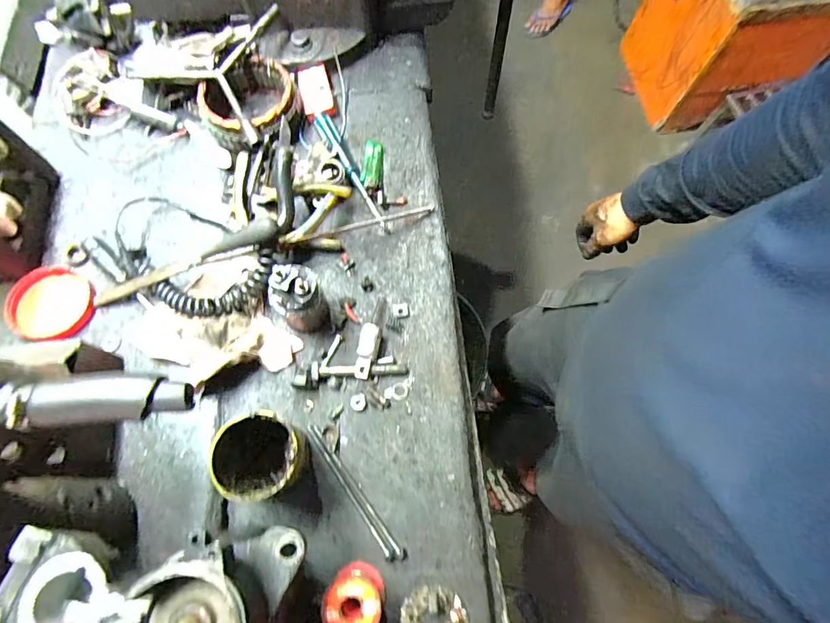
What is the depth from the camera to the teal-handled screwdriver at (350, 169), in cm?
57.9
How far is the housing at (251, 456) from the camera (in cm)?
42.8
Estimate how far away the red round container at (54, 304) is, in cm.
51.5
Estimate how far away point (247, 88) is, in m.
0.56
